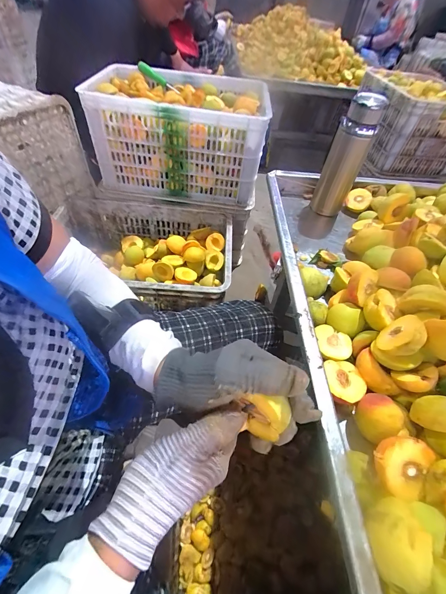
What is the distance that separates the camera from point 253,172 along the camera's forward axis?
80.4 centimetres

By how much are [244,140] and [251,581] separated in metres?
1.00

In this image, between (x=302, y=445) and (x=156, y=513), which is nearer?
(x=156, y=513)

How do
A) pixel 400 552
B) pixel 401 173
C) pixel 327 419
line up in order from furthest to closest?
pixel 401 173 > pixel 327 419 > pixel 400 552

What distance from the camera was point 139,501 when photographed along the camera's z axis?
0.621 ft

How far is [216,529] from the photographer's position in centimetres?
56.2

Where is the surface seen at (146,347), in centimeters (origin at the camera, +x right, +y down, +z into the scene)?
(-7.6, 5.0, 26.6)

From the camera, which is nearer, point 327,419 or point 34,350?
point 34,350

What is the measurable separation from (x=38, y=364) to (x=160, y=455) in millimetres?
118

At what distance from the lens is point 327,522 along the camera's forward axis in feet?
1.89

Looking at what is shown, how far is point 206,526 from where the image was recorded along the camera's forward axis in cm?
55.7

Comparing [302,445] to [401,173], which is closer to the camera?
[302,445]

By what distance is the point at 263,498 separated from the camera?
59.8 centimetres

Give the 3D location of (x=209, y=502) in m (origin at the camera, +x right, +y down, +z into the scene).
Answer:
(-0.030, 0.445, 0.580)

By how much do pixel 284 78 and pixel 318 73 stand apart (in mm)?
358

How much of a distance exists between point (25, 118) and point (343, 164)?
0.78 m

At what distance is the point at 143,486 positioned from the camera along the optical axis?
0.19 m

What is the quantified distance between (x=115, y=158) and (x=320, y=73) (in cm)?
139.1

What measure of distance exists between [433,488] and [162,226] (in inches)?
34.38

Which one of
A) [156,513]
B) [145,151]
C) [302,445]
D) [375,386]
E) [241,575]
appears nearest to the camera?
[156,513]

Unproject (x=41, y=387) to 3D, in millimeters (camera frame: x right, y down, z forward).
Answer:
(-142, 71, 211)

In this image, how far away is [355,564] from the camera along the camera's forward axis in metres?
0.24

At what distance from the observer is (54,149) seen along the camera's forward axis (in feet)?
2.54
